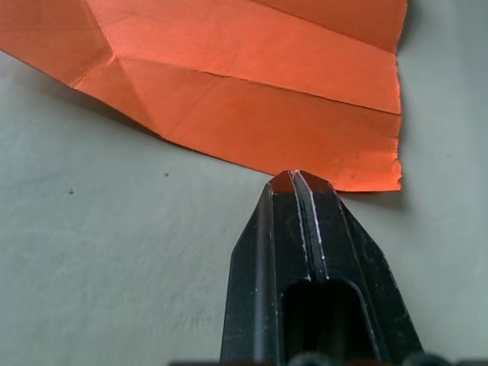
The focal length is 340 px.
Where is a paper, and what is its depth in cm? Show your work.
Position in the image: (255, 60)
Edges: (46, 73), (396, 73)
Span in the image = 396 - 46 = 350 px
Real span ≈ 12.8 cm
Depth = focal length × real span / span in the image = 340 × 12.8 / 350 = 12.4 cm
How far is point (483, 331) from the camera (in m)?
0.103
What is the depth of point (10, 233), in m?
0.078
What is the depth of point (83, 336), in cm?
7.4
